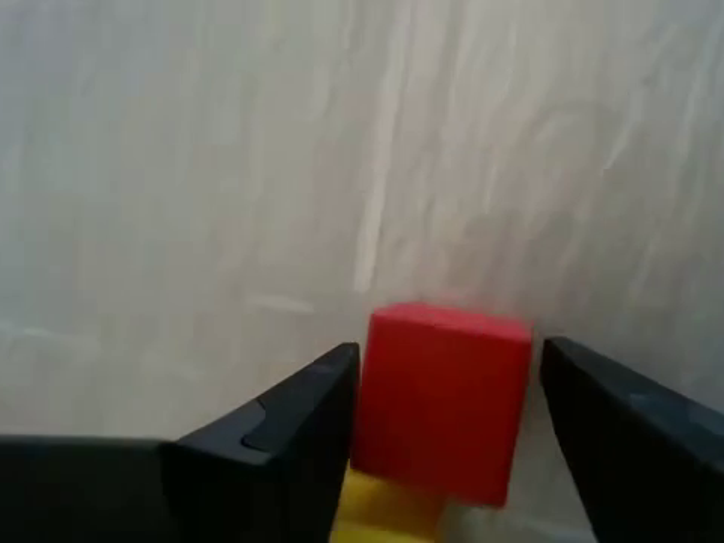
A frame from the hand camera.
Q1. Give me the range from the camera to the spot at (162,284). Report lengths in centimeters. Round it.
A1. I'd say 13cm.

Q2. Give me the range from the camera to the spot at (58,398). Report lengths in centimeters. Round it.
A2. I'd say 14cm.

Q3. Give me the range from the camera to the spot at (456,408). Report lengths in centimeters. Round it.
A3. I'd say 9cm.

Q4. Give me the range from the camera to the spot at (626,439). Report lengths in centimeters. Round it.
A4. I'd say 7cm.

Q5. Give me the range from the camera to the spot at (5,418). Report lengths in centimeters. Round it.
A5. I'd say 14cm.

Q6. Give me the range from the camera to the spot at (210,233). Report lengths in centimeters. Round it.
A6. I'd say 13cm.

